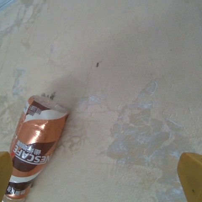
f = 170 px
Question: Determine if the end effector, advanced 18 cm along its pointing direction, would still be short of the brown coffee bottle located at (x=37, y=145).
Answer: no

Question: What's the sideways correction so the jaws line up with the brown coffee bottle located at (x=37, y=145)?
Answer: left: 7.0 cm

